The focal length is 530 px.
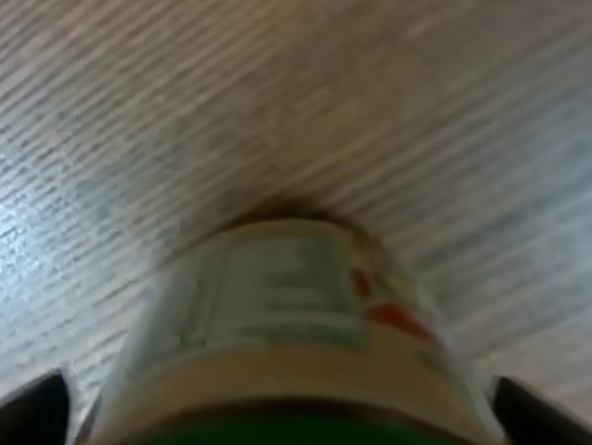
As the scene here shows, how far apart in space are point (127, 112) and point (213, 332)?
0.05 m

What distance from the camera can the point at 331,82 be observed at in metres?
0.10

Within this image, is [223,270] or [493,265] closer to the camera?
[223,270]

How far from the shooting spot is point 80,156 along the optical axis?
10.7cm

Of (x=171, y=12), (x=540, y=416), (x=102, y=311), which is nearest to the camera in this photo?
(x=540, y=416)

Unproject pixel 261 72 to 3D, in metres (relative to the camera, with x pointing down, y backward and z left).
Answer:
(-0.029, -0.102, 0.007)

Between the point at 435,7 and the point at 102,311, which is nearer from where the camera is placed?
the point at 435,7

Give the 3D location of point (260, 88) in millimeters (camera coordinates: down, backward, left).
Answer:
(-26, -103, 7)

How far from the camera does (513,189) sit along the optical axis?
0.364 feet

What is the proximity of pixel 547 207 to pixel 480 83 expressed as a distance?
0.101ft

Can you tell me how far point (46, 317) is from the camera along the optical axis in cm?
11.9

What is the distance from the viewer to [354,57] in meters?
0.10

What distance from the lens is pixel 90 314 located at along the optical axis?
119 mm

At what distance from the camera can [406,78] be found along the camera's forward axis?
103 mm

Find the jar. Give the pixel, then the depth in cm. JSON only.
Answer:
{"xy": [284, 322], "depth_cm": 7.4}

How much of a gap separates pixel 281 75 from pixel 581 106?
6.0cm

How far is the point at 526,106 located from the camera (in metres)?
0.10
